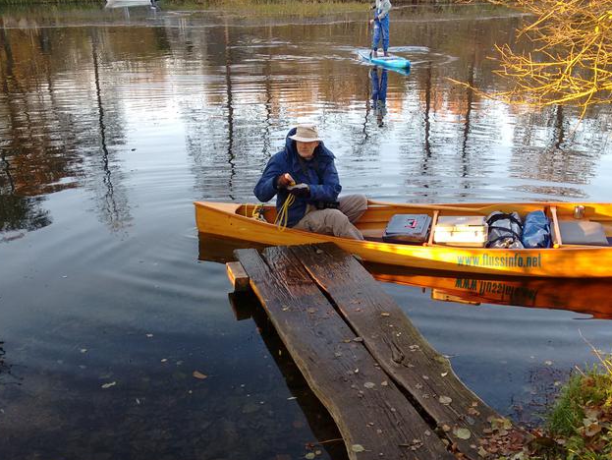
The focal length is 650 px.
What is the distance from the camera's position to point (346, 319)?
20.9ft

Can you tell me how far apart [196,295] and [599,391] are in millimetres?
4694

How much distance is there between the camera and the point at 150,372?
616 cm

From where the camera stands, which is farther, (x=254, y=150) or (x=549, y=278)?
(x=254, y=150)

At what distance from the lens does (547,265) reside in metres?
7.52

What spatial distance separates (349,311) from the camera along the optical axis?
256 inches

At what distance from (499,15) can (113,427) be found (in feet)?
133

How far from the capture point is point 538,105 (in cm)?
601

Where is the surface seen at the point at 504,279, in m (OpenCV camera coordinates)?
(2.47, 0.62, 7.92)

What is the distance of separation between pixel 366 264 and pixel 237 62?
17346 mm

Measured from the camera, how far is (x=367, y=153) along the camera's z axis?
12.8 metres

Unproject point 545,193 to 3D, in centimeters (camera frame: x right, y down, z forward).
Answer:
(396, -61, 1055)

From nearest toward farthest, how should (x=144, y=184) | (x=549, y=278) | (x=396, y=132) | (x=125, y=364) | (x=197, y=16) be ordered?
(x=125, y=364) < (x=549, y=278) < (x=144, y=184) < (x=396, y=132) < (x=197, y=16)

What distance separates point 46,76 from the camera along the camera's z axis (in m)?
21.3

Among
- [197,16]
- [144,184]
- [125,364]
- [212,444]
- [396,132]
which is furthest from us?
[197,16]

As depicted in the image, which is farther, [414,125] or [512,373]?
[414,125]

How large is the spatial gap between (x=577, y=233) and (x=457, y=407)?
3987mm

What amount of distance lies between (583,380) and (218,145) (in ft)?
32.2

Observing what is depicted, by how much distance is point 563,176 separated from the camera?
1144cm

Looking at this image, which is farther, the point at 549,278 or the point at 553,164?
the point at 553,164

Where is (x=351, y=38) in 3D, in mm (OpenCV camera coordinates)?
(2094, -8746, 30082)

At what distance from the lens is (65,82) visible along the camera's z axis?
20359 mm

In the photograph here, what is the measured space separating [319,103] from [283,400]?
12.4 metres
